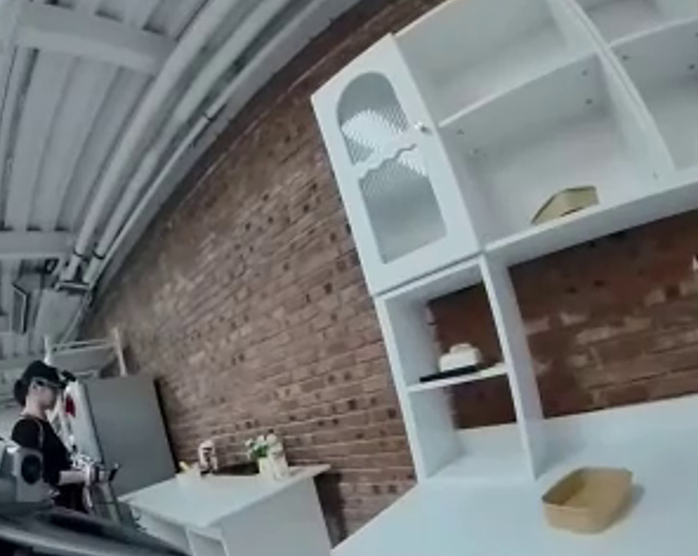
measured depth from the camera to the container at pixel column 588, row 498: 50.3 cm
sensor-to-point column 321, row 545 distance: 120.4 cm
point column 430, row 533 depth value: 54.1 cm
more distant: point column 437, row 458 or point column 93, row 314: Point column 93, row 314
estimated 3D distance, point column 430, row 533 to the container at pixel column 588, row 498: 30.4 cm
